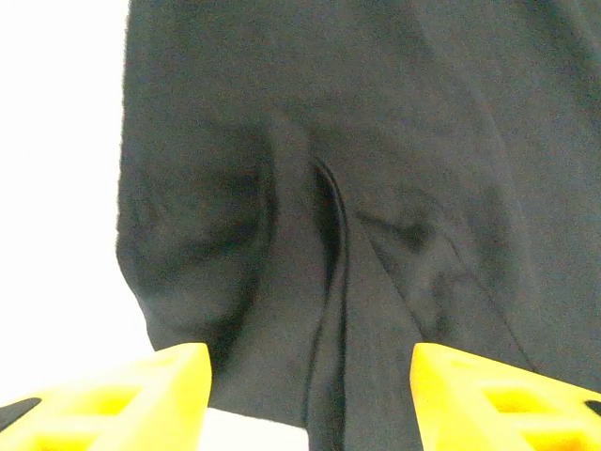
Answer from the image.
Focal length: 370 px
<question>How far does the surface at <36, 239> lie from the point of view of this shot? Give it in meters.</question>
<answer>0.146</answer>
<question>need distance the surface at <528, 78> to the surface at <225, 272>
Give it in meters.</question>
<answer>0.170</answer>
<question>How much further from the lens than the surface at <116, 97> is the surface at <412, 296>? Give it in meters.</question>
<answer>0.029</answer>
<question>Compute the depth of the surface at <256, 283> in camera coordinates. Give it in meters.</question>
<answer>0.161</answer>
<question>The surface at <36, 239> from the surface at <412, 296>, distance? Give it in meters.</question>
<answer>0.165</answer>
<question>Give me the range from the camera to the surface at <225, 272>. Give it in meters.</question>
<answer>0.159</answer>
